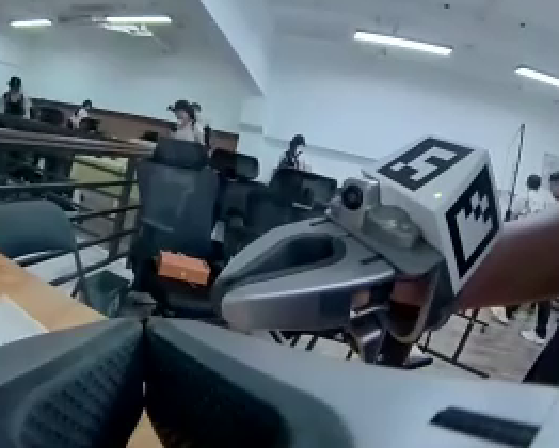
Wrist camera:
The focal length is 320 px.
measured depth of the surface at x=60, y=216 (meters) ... 1.0
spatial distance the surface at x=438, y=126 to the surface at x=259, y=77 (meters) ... 3.4
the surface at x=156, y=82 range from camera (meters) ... 5.5
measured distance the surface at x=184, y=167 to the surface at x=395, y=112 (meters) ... 5.0
